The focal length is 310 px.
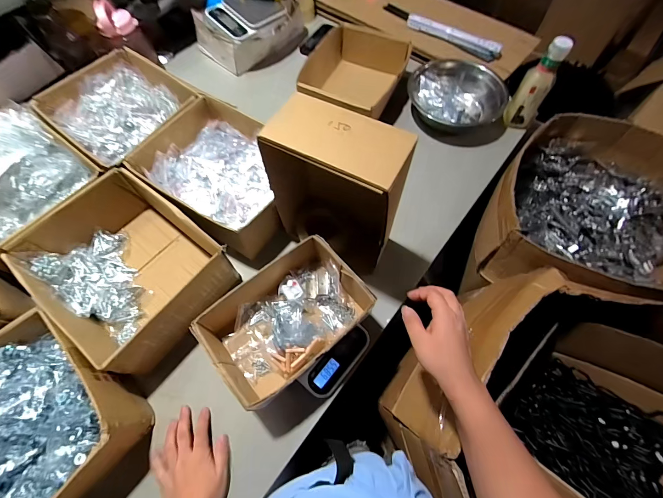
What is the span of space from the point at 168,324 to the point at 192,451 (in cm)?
20.7

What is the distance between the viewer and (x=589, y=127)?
0.83 m

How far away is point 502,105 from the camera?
0.82m

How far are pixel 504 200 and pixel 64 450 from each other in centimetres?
91.0

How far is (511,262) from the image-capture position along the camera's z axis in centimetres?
68.4

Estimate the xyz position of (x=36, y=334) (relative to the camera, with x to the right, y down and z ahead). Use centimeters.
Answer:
(-50.6, 14.7, 53.2)

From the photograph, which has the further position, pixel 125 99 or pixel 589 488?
pixel 125 99

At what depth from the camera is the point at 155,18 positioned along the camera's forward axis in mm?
999

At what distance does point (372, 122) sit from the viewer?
42.7cm

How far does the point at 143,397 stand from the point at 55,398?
4.89 inches

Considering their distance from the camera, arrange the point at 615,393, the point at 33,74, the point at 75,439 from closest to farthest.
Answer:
the point at 75,439, the point at 615,393, the point at 33,74

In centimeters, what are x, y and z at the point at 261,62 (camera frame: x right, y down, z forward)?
(-22.0, -58.3, 96.8)

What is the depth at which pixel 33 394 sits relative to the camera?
1.498 ft

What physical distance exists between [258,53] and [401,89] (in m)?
0.44

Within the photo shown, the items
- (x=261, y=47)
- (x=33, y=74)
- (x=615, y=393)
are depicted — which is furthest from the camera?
(x=261, y=47)

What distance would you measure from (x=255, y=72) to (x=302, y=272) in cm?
72.6

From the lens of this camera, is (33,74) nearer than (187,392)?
No

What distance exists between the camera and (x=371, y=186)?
40.1cm

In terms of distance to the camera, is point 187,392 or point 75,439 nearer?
point 75,439

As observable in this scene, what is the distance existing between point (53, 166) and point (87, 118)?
19.2 cm

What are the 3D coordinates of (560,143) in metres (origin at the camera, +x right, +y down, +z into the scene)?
(0.643, -0.297, 0.869)

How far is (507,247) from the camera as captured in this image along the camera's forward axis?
67.2 cm

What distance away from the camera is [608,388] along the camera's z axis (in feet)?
1.93
